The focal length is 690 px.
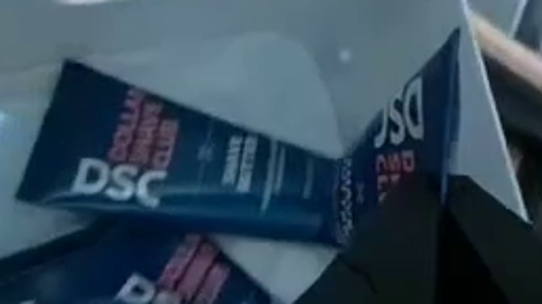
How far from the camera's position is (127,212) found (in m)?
0.202

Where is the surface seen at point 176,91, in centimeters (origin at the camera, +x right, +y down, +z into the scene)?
(-3.0, -2.0, 23.1)

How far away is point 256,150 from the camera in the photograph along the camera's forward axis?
21.3 cm

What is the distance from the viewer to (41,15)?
0.173m

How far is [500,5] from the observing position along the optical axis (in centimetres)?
135.8

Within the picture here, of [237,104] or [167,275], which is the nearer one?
[167,275]

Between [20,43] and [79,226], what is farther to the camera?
[79,226]

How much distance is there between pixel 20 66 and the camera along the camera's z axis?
0.208 meters

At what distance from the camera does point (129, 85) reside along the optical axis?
0.214 meters

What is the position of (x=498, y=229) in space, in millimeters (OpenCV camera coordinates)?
(28, 9, 82)

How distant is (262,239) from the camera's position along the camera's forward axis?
0.217 meters

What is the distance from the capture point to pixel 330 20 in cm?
21.8

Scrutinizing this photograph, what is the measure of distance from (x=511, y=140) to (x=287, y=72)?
0.311 ft

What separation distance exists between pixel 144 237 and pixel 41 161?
0.117 feet

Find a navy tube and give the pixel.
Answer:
(410,134)

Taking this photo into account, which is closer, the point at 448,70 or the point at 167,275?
the point at 448,70

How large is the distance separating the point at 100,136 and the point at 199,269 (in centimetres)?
4.8
